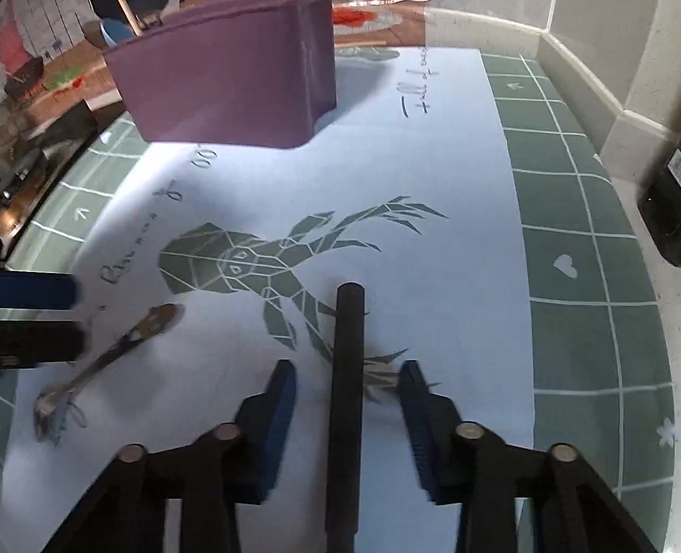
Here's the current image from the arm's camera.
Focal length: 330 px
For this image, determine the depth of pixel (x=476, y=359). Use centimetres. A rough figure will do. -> 13 cm
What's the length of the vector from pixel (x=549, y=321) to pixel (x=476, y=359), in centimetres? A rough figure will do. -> 4 cm
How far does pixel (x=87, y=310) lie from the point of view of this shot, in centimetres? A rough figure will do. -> 16 cm
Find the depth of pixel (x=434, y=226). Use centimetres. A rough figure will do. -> 17 cm
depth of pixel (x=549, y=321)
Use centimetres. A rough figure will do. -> 13 cm
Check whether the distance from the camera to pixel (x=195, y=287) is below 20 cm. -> yep
